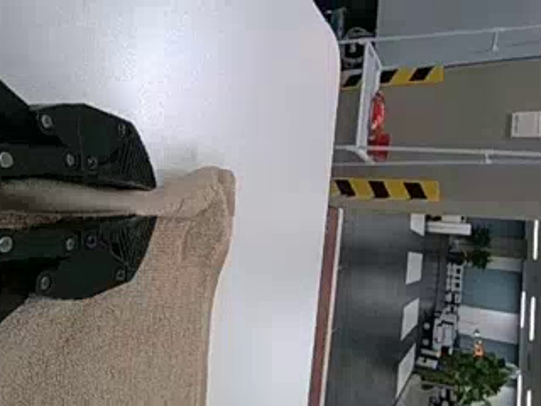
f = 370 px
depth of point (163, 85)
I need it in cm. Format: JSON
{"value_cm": 22.7}
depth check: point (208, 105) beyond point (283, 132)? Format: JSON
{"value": false}
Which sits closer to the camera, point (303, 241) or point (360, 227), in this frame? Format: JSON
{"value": "point (303, 241)"}
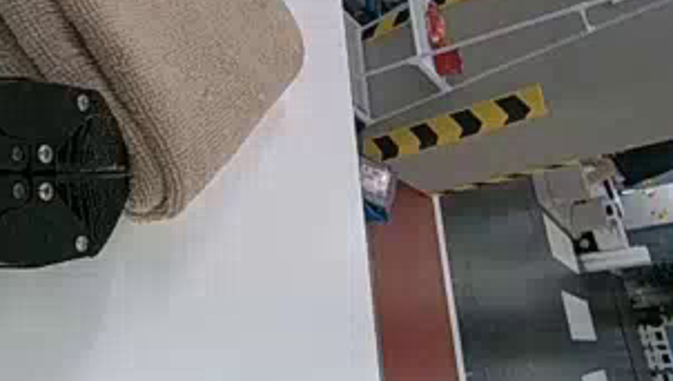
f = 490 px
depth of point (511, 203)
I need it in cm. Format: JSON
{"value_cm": 493.8}
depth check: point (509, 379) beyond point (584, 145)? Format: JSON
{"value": true}
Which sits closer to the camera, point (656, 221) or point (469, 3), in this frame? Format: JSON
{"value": "point (469, 3)"}
